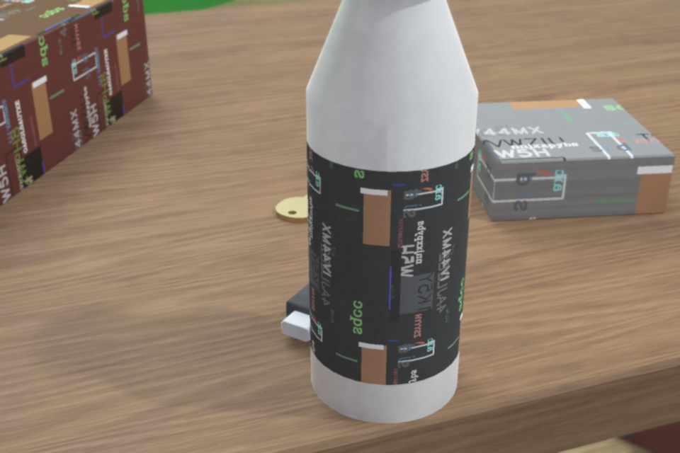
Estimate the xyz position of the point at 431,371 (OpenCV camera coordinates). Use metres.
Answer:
(0.028, 0.045, 0.284)

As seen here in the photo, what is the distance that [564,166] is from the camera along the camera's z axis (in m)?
0.402

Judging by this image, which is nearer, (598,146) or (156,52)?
(598,146)

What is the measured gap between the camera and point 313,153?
0.261 meters

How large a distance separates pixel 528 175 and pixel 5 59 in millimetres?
240

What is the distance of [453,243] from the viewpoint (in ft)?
0.878

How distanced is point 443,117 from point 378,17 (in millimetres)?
31

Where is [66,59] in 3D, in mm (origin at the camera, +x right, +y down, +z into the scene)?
(-138, -84, 463)

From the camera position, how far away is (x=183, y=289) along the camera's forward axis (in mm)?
360

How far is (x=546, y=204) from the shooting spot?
0.410 metres

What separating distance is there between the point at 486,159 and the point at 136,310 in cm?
16.9

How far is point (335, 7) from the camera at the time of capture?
29.63 inches

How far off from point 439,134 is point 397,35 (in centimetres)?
2.9

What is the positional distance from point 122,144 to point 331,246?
0.841ft

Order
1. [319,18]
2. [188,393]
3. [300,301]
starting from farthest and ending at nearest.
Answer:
[319,18] → [300,301] → [188,393]

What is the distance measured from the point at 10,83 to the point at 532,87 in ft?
1.027

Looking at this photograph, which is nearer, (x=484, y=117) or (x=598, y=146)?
(x=598, y=146)

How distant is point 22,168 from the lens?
1.434 feet

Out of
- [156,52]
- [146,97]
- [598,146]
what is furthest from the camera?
[156,52]

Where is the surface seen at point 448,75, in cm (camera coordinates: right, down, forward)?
(2.9, -4.0, 24.6)

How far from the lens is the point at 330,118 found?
0.249 metres

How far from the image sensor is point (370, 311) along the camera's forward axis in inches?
10.62
